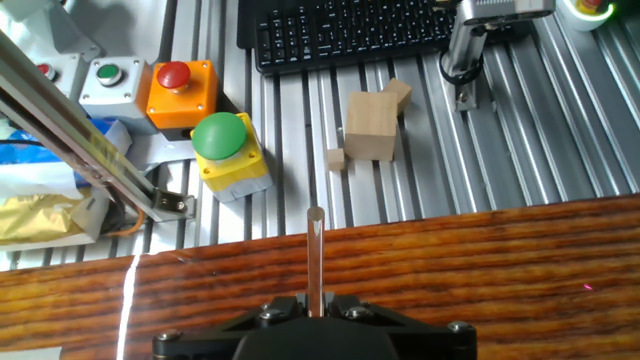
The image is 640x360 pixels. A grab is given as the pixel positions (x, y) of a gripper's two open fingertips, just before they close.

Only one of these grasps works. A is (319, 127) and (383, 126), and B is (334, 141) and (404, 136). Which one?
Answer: B

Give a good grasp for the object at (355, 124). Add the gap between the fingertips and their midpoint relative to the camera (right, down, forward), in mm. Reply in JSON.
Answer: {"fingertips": [[339, 133], [404, 131]], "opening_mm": 77, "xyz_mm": [58, -51, 534]}

